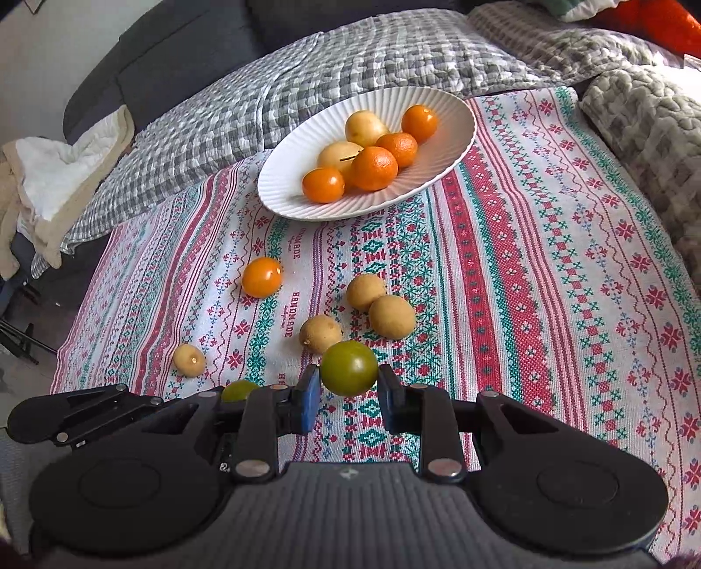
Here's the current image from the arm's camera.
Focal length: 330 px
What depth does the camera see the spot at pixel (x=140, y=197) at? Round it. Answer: roughly 49 centimetres
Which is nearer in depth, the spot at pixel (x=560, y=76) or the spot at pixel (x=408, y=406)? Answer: the spot at pixel (x=408, y=406)
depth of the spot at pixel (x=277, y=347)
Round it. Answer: roughly 23 centimetres
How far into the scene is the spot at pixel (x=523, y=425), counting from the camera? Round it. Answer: roughly 7 centimetres
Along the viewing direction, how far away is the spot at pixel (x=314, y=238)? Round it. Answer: roughly 27 centimetres
